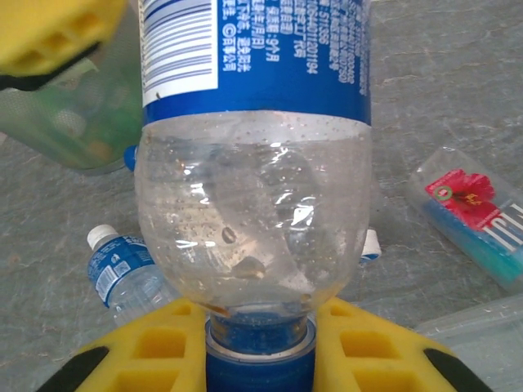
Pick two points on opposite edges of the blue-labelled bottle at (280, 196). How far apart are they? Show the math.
Real size: about 5.6 cm
Edges: (137, 196), (368, 196)
Size in the image = 368 - 137 = 231 px
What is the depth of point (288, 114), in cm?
6.5
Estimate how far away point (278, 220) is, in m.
0.066
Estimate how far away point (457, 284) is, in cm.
26.7
